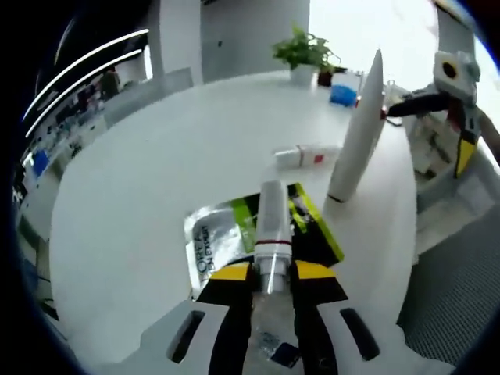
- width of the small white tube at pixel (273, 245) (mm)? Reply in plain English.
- In reality, the small white tube at pixel (273, 245) is 28mm wide.
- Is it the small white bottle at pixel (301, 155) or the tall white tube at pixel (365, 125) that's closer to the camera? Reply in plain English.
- Between the small white bottle at pixel (301, 155) and the tall white tube at pixel (365, 125), the one closer to the camera is the tall white tube.
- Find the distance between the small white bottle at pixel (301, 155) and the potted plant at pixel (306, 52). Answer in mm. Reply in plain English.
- A straight line from the small white bottle at pixel (301, 155) to the potted plant at pixel (306, 52) would be 798mm long.
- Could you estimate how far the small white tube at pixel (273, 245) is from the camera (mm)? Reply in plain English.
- Measured from the camera, the small white tube at pixel (273, 245) is 122mm away.
